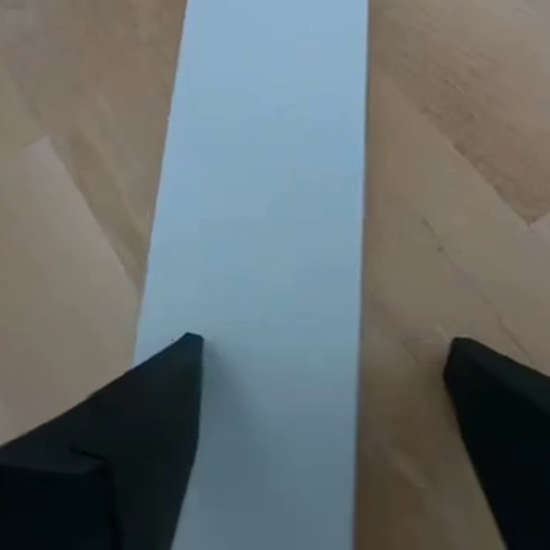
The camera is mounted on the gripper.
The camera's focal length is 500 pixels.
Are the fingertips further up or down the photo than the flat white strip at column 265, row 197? down
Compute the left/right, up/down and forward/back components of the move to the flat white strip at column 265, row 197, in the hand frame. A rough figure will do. 1 cm to the left, 3 cm up, 2 cm forward
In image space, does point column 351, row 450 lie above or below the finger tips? below
